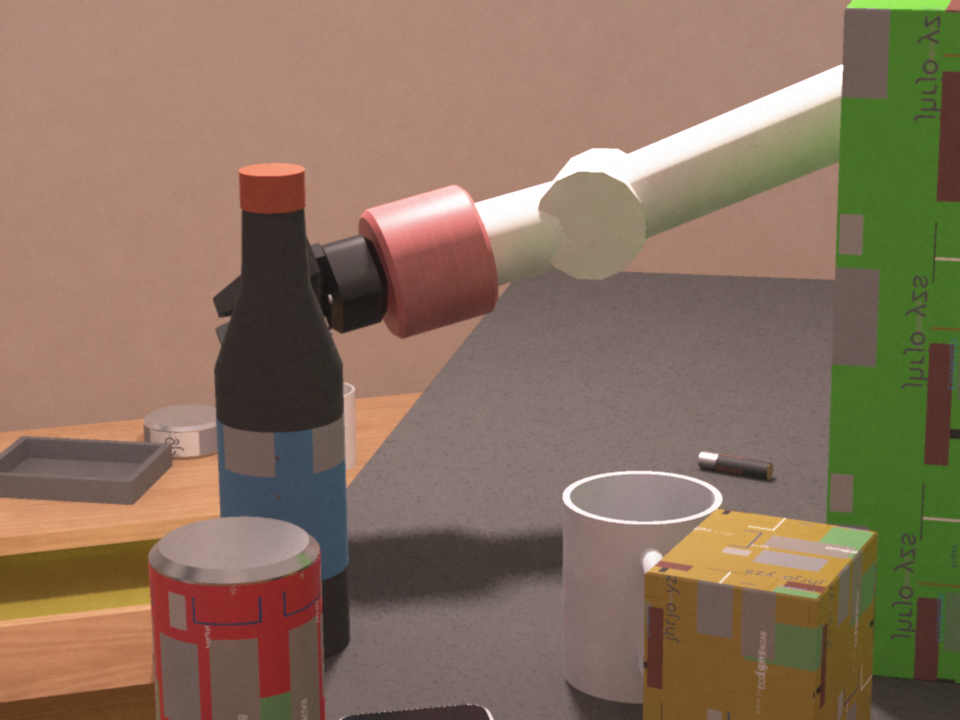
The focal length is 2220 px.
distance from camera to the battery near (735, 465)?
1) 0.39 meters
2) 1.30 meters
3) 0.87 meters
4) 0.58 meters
2
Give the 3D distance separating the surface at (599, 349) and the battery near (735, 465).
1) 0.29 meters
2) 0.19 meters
1
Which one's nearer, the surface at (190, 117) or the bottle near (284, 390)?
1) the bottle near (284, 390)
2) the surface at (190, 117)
1
